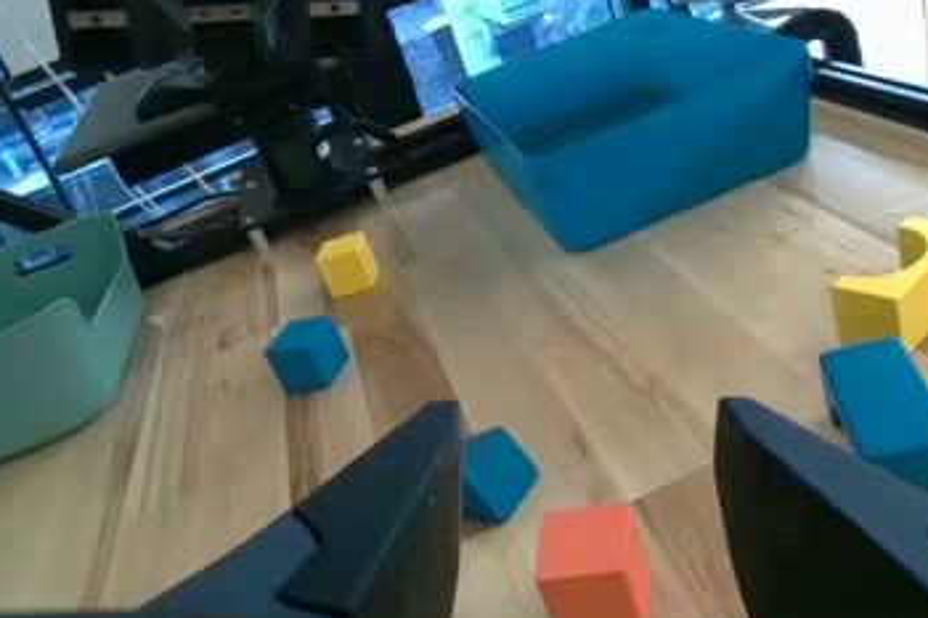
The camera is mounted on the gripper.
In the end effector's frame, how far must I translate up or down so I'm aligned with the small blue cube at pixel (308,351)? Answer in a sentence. The up/down offset of the small blue cube at pixel (308,351) from the tool axis, in the tool frame, is 13.7 centimetres down.
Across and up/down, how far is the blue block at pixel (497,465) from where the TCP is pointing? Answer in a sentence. Move 1.9 centimetres left and 13.1 centimetres down to align with the blue block at pixel (497,465).
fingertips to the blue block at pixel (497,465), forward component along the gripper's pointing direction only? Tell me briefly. About 20.0 centimetres along the axis.
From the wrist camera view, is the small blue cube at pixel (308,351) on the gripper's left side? Yes.
